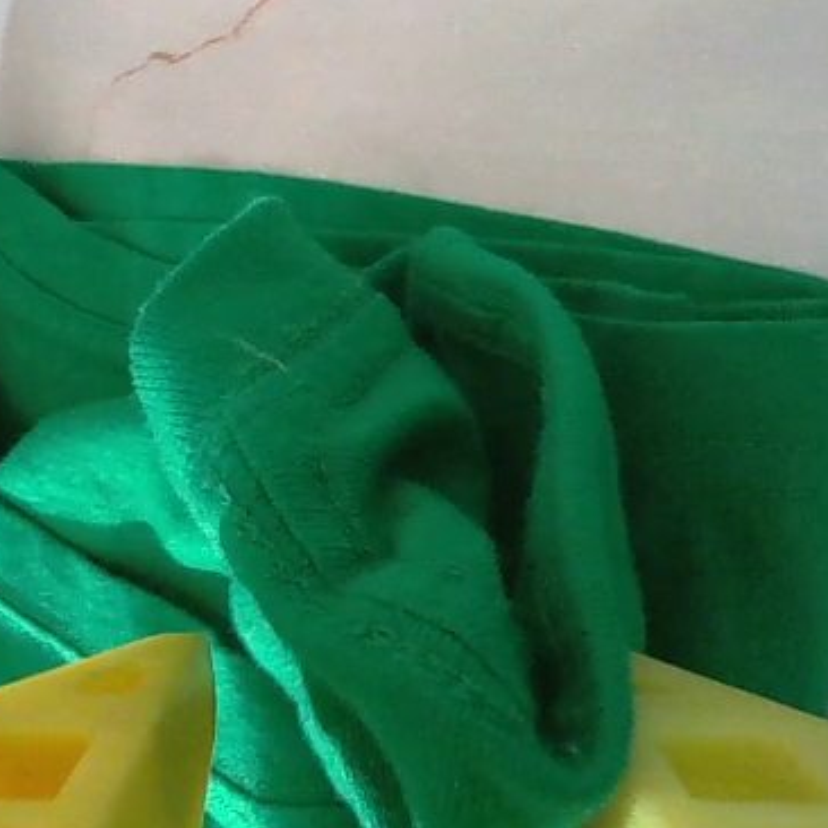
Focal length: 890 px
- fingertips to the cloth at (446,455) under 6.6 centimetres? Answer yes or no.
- yes
